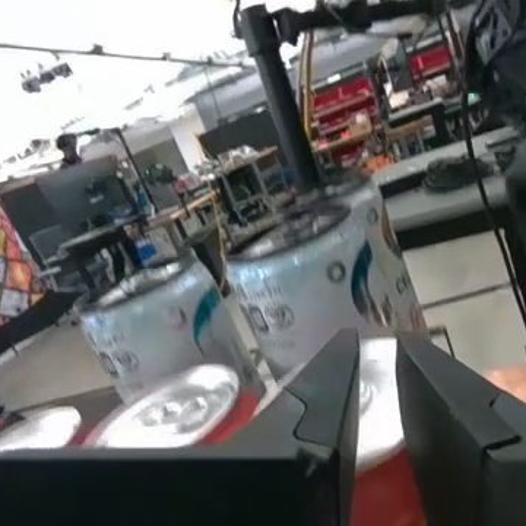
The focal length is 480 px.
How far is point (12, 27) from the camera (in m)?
2.983
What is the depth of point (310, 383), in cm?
7.6
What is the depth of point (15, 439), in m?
0.182
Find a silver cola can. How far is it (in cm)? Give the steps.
Pixel: (159, 328)
Edges: (110, 375), (229, 318)
Size in pixels = √((229 − 110)² + (375 − 318)²) = 132 px
Real size ≈ 5.1 cm
Depth = focal length × real size ÷ size in pixels = 480 × 5.1 ÷ 132 = 18.5 cm
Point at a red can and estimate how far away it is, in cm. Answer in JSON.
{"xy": [186, 414], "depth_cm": 15.2}
